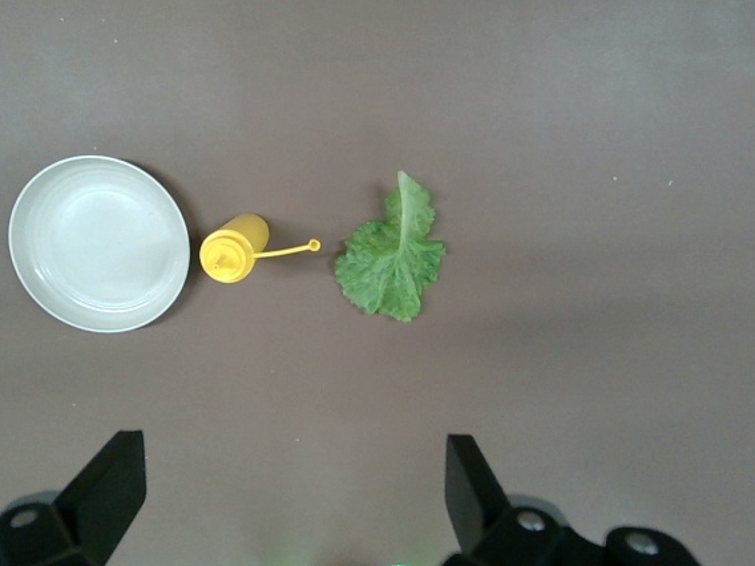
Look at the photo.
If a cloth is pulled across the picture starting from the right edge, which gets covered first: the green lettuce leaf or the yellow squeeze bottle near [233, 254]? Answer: the green lettuce leaf
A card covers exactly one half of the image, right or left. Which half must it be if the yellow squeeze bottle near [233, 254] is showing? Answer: right
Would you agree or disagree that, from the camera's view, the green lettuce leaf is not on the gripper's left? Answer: agree
